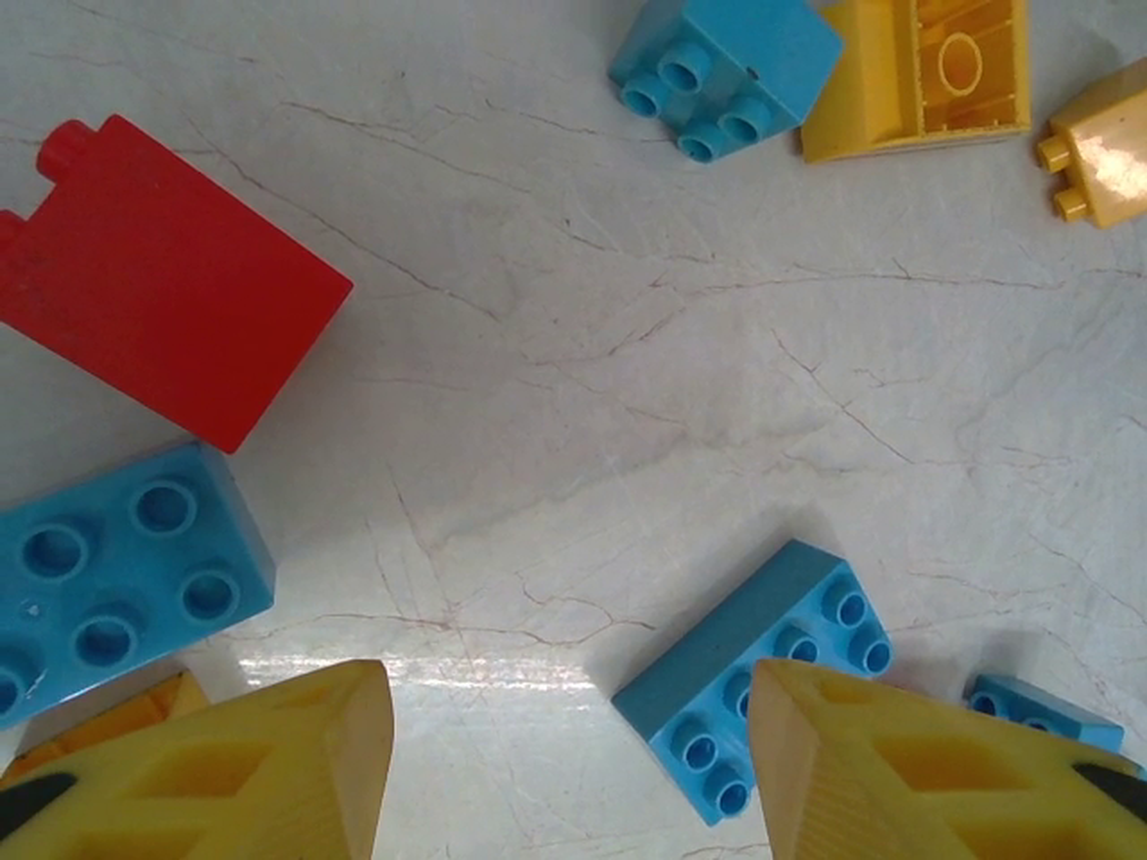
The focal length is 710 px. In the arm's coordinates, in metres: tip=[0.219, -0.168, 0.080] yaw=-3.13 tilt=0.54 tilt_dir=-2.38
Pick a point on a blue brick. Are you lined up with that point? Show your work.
Blue brick: at (735, 672)
Spot straight below the gripper: (448, 570)
Gap right in the image ≈ 0.061 m
Gap up in the image ≈ -0.026 m
Image right, in the arm's axes = (cos(yaw), sin(yaw)) = (cos(-3.13), sin(-3.13)) = (-1.000, -0.012)
Image up, in the arm's axes = (-sin(yaw), cos(yaw)) = (0.012, -1.000)
Move = gap right × image right + gap up × image up = 0.061 × (-1.000, -0.012) + (-0.026) × (0.012, -1.000) = (-0.061, 0.025) m
Target = tip + move = (0.219, -0.168) + (-0.061, 0.025) = (0.158, -0.143) m
Distance to move = √((-0.061)² + 0.025²) = 0.066 m
Lined up (within 0.02 m)? 0.066 ≥ 0.02, so no
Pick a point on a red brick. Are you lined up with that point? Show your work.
Red brick: at (163, 276)
Spot straight below the gripper: (448, 570)
Gap right in the image ≈ -0.047 m
Gap up in the image ≈ 0.058 m
Image right, in the arm's axes = (cos(yaw), sin(yaw)) = (cos(-3.13), sin(-3.13)) = (-1.000, -0.012)
Image up, in the arm's axes = (-sin(yaw), cos(yaw)) = (0.012, -1.000)
Move = gap right × image right + gap up × image up = -0.047 × (-1.000, -0.012) + 0.058 × (0.012, -1.000) = (0.048, -0.057) m
Target = tip + move = (0.219, -0.168) + (0.048, -0.057) = (0.267, -0.225) m
Distance to move = √(0.048² + (-0.057)²) = 0.075 m
Lined up (within 0.02 m)? 0.075 ≥ 0.02, so no
